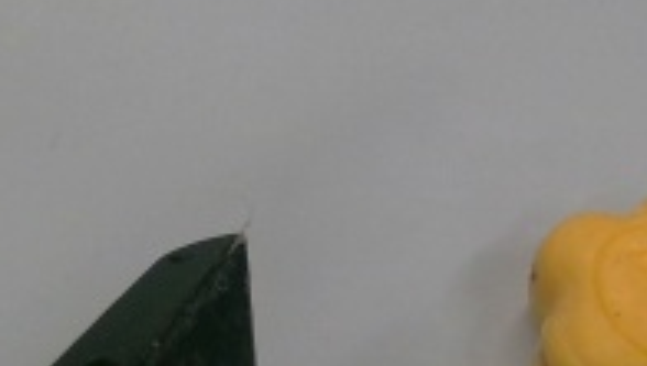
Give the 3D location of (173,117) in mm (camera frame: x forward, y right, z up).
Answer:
(243, -47, 21)

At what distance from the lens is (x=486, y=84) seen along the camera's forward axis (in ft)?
0.785

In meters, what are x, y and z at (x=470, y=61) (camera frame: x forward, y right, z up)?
(0.247, 0.051, 0.042)

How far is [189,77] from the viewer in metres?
0.254

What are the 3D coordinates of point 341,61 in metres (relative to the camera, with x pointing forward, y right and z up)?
(0.252, 0.007, 0.042)

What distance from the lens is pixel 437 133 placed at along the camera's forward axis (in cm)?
22.8

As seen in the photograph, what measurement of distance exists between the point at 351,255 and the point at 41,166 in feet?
0.336

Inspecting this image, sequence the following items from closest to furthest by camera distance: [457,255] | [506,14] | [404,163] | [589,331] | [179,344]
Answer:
[179,344]
[589,331]
[457,255]
[404,163]
[506,14]

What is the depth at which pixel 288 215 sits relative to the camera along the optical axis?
8.41 inches

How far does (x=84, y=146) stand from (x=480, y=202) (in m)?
0.125

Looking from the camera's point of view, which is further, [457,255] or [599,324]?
[457,255]

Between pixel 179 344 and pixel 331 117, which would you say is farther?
pixel 331 117

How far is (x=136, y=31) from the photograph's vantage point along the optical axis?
27.1 centimetres

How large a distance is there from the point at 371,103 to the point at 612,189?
0.082 metres

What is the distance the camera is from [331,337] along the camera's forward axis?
0.188 meters

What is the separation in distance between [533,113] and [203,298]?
0.557 ft

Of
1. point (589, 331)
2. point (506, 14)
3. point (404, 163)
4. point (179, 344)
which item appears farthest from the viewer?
point (506, 14)

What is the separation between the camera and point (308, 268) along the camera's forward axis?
20.2 cm

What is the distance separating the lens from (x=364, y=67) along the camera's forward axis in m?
0.249

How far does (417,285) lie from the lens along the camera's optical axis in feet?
0.638

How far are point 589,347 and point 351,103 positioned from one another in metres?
0.124

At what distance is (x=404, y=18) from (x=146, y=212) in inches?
4.52

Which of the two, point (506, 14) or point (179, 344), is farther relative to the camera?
point (506, 14)
